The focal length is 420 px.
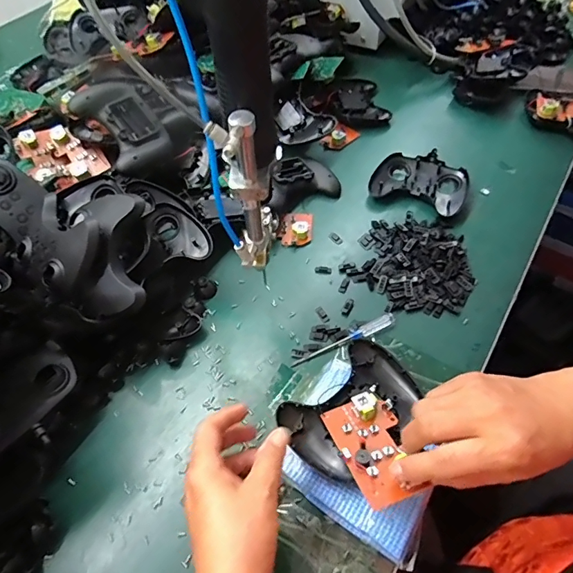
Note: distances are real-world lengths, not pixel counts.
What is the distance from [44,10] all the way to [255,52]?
3.179ft

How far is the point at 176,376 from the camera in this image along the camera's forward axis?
439mm

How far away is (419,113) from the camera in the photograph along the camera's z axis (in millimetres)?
687

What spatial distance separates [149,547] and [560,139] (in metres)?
0.727

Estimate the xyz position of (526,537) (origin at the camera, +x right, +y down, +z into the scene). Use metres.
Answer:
(0.212, 0.221, 0.374)

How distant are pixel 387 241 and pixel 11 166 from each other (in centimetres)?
43.4

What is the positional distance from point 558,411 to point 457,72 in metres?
0.618

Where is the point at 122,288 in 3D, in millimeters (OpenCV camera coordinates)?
(-157, 2, 403)

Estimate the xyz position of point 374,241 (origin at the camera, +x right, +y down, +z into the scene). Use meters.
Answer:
(0.109, -0.056, 0.523)

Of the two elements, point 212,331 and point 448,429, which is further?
point 212,331

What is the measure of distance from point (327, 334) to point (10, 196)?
37.3 centimetres

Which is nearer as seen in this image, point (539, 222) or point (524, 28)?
point (539, 222)

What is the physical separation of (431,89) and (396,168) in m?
0.219

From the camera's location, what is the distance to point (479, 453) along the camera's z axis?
0.267m

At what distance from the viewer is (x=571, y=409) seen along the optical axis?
0.297 metres

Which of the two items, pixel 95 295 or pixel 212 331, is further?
pixel 212 331

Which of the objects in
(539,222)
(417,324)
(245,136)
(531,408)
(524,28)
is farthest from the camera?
(524,28)

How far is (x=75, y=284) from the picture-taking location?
1.282 ft

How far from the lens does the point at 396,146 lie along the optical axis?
2.176ft

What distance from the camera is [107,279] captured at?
40.8 centimetres

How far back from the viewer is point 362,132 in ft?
2.195

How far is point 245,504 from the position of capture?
273 millimetres

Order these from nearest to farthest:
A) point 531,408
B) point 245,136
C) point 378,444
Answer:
point 245,136 → point 531,408 → point 378,444
